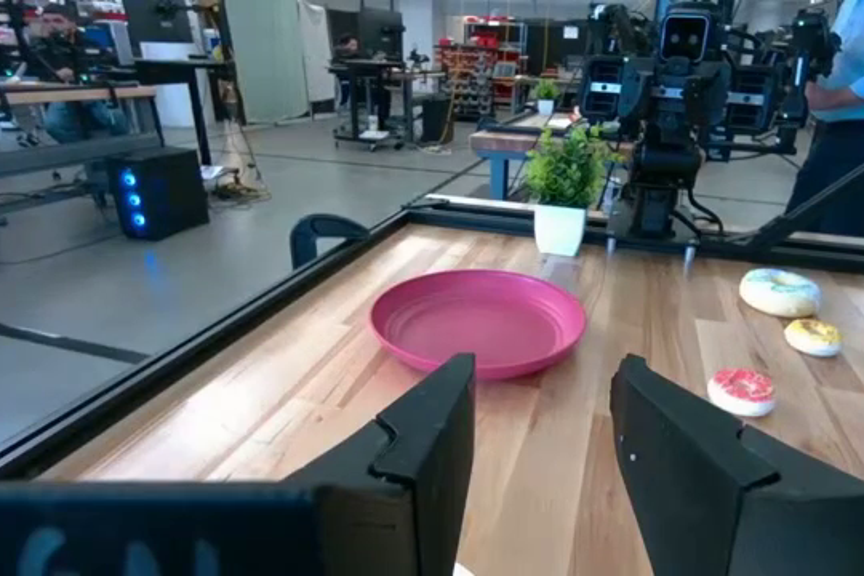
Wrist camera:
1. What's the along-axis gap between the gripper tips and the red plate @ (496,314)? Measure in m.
0.393 metres.
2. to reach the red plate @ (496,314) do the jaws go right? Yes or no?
No.
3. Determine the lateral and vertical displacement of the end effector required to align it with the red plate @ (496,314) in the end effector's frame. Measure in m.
0.022 metres left / 0.145 metres down.
